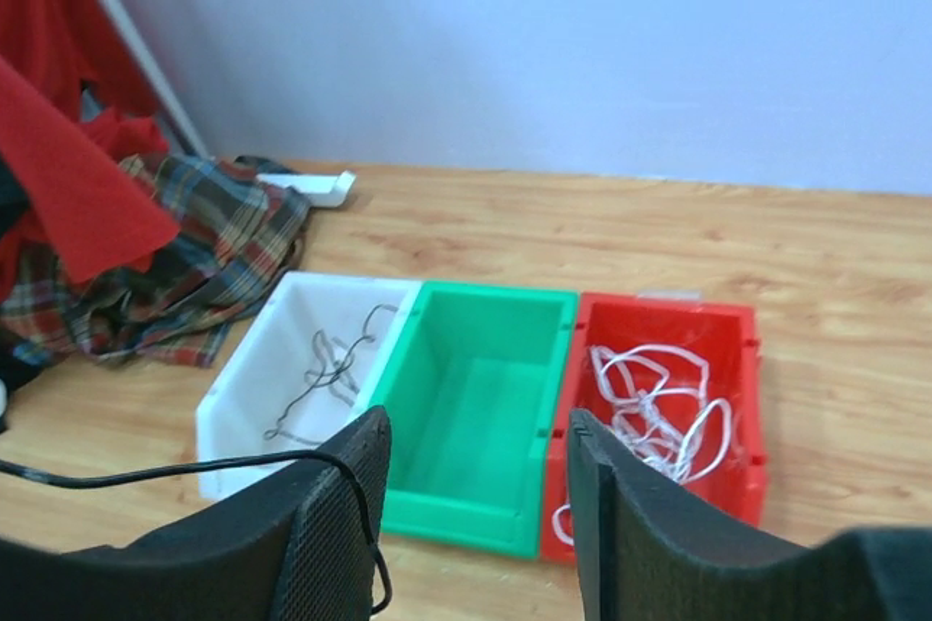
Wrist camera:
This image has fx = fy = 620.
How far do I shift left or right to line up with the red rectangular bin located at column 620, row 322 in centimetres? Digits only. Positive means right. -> 8.8
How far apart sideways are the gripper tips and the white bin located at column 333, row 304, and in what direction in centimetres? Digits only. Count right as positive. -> -13.5
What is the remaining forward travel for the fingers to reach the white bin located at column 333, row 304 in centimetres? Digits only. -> 27.1
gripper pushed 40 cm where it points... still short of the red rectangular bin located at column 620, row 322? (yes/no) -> no
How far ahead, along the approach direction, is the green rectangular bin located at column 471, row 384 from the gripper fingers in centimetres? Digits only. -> 22.0
